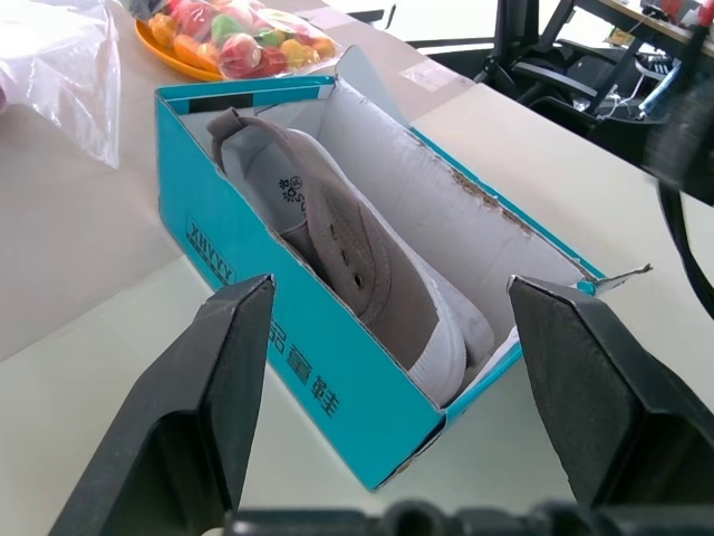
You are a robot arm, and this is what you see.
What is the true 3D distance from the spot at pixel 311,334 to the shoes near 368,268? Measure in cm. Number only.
4.9
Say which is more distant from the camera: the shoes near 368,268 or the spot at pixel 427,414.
shoes near 368,268
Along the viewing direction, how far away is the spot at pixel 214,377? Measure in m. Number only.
0.064
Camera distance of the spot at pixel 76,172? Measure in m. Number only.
0.302
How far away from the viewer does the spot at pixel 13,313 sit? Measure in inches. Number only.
8.6
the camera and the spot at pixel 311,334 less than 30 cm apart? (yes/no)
yes
